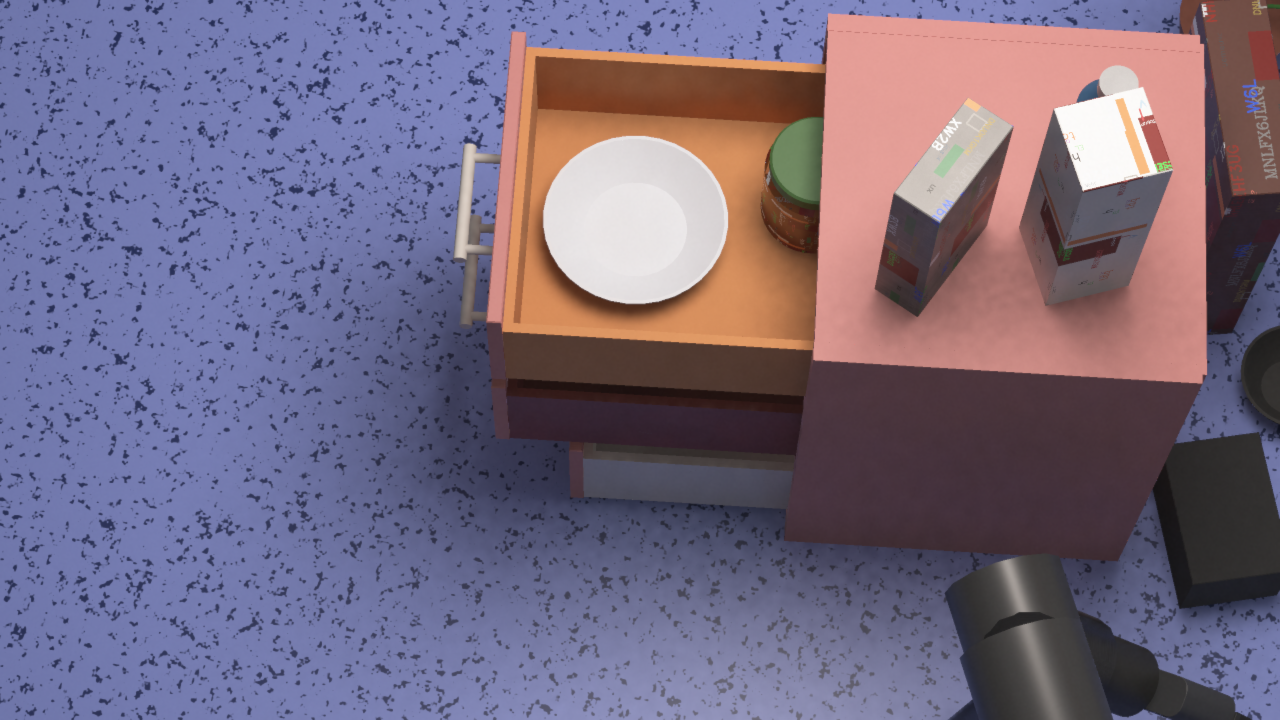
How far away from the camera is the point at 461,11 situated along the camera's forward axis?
302.3cm

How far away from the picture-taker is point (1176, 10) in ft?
9.945

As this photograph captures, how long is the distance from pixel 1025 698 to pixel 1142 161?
0.411 meters

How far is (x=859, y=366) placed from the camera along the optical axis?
2.426 m

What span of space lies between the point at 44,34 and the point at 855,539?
92.9 centimetres

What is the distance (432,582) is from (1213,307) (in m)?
0.753

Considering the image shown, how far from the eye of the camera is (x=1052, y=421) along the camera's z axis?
2.509m

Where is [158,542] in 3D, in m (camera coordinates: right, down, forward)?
(-0.436, 0.165, 2.815)

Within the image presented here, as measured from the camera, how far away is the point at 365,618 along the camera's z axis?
2789mm

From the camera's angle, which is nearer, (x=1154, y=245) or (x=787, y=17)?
(x=1154, y=245)

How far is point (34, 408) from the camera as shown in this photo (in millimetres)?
2863

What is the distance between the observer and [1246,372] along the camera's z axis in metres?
2.862

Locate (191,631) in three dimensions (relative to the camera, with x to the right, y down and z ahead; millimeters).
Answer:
(-401, 243, 2783)

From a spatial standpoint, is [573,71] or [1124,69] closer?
[1124,69]

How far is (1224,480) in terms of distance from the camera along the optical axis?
2.772 metres

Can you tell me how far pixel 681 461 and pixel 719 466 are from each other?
34 mm

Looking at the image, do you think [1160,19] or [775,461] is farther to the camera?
[1160,19]
